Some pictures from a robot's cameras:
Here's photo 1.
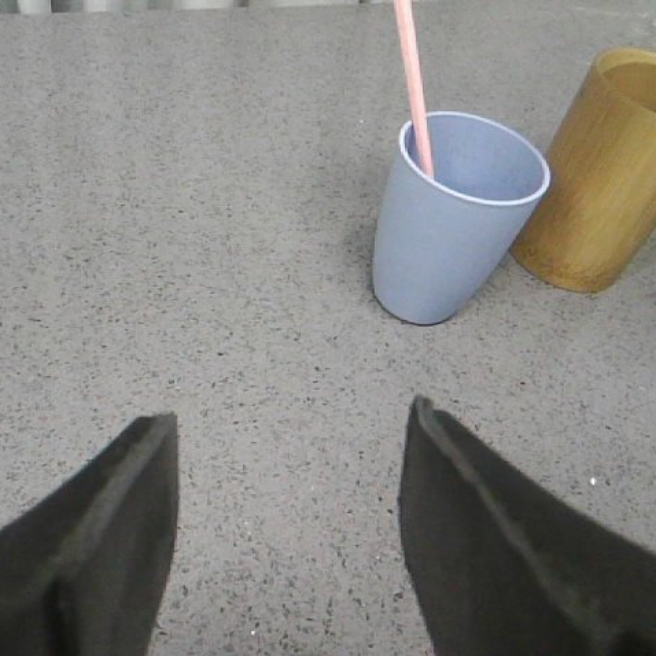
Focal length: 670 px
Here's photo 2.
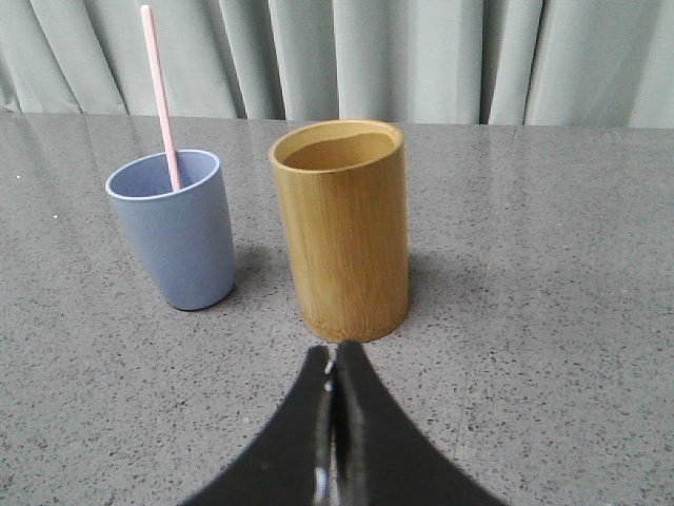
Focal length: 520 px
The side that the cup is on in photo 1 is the right.
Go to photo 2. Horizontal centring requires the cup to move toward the right.
